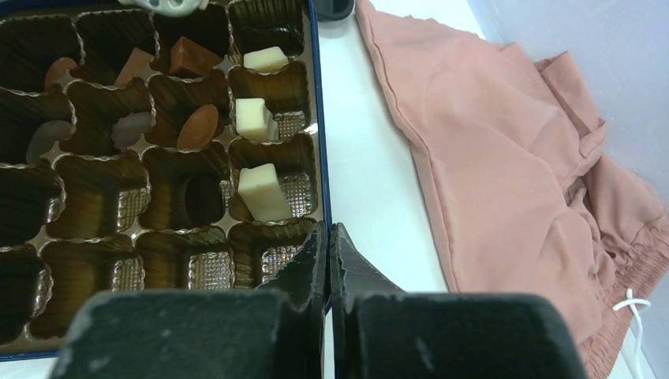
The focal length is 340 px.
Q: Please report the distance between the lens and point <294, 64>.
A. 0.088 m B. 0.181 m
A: B. 0.181 m
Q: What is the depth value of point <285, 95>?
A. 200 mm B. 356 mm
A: A. 200 mm
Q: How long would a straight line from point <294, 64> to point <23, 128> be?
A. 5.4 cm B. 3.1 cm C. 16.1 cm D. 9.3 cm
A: C. 16.1 cm
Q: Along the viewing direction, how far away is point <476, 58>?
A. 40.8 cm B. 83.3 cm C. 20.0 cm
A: A. 40.8 cm
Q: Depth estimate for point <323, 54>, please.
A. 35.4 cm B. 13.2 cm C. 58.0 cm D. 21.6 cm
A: A. 35.4 cm
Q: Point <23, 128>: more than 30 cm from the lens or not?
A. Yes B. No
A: B. No
